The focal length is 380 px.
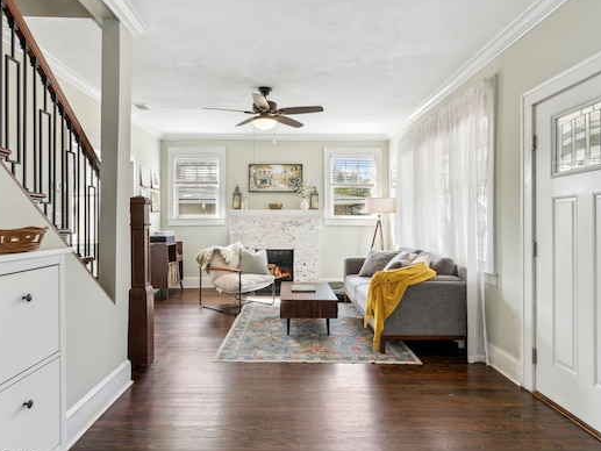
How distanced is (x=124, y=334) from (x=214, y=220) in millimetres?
4164

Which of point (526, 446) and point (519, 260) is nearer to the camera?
point (526, 446)

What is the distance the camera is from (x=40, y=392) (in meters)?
1.41

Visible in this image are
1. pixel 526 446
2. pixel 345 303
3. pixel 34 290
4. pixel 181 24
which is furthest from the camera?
pixel 345 303

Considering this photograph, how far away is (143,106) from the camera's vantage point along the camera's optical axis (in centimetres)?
510

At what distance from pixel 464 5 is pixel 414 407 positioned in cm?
273

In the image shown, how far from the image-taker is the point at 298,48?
339 cm

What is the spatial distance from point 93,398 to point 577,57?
3.62 meters

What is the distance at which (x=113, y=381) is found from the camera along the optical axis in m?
2.53

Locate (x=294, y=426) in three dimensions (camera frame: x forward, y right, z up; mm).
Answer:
(2253, -37, -1186)

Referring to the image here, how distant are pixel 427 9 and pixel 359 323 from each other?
10.4 feet

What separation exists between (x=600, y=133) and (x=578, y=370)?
55.9 inches

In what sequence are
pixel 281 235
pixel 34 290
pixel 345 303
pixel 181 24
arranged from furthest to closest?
pixel 281 235, pixel 345 303, pixel 181 24, pixel 34 290

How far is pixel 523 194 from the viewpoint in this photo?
9.68 feet

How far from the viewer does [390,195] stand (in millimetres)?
6829

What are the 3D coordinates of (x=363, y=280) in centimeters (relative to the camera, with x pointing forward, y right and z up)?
(483, 78, -69)

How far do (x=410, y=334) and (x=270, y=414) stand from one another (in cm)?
170

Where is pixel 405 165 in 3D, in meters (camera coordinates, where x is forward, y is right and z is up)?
(5.71, 1.52, 0.87)

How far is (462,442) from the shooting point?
214 cm

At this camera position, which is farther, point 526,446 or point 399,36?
point 399,36

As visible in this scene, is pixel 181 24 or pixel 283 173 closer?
pixel 181 24

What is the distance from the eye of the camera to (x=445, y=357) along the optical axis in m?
3.54

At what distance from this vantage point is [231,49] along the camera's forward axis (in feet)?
11.2
